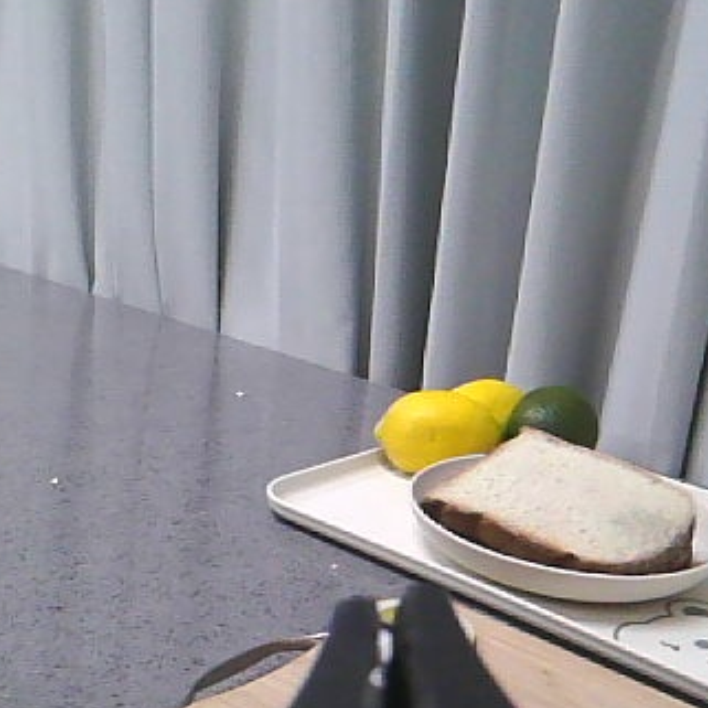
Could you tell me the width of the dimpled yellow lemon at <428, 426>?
Best guess: 0.052m.
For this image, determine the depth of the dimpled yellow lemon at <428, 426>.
0.756m or so.
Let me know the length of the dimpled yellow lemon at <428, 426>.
0.078m, roughly.
